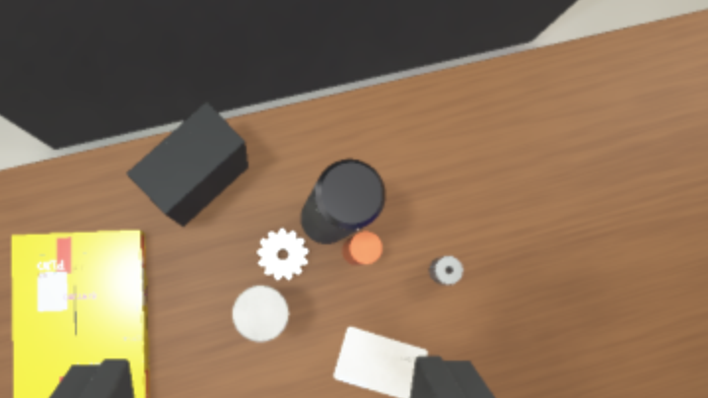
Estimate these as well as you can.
**Question:** Is my hand nearer to the cylinder @ 361,249 or to the can @ 342,201?
[A] the can [B] the cylinder
**Answer:** [A] the can

**Question:** The cylinder @ 261,314 closer than 50 centimetres to the fingertips?
[A] Yes [B] No
**Answer:** [A] Yes

**Question:** how much do we translate the arm in the plane at right angles to the fingers to target the box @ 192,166
[A] right 6.7 centimetres, then up 0.6 centimetres [B] left 6.7 centimetres, then up 0.6 centimetres
**Answer:** [B] left 6.7 centimetres, then up 0.6 centimetres

**Question:** How far is the card in front of your fingers, counting only the gripper's forward direction?
[A] 28.2 centimetres [B] 43.0 centimetres
**Answer:** [A] 28.2 centimetres

**Question:** Tell me whether the jaws would still fall short of the spot at pixel 499,355 once pushed 49 centimetres along their axis.
[A] No [B] Yes
**Answer:** [A] No

**Question:** would 43 centimetres of forward travel leave the gripper short of the gear @ 292,255
[A] Yes [B] No
**Answer:** [B] No

